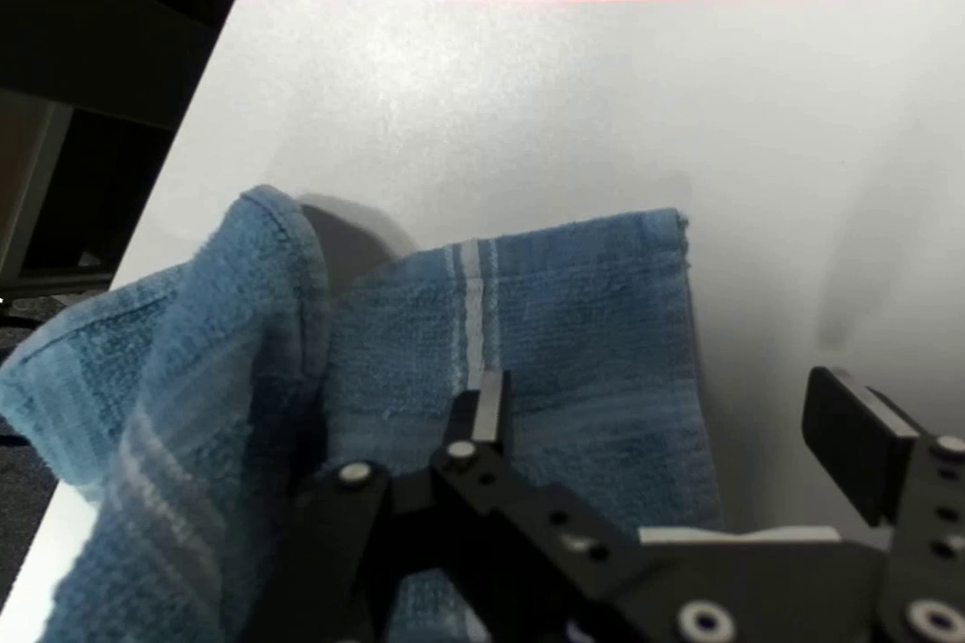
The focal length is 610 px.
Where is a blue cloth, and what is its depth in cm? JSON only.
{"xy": [159, 391], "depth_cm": 12.5}
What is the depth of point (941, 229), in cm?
16.1
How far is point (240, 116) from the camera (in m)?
0.18
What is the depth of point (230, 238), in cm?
14.5
